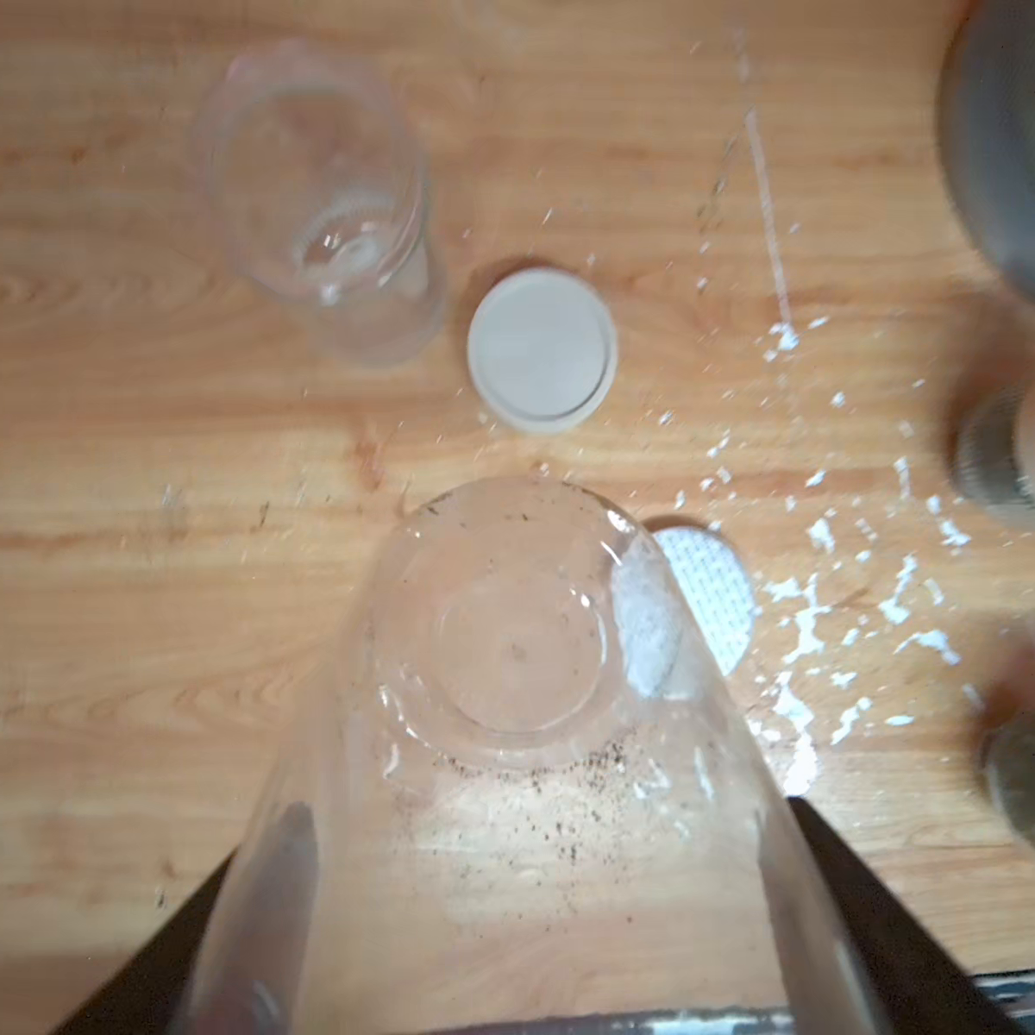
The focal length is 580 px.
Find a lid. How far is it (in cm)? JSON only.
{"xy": [542, 354], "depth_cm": 30.6}
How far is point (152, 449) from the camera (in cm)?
30.6
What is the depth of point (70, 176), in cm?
30.6
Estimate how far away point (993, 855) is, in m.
0.336
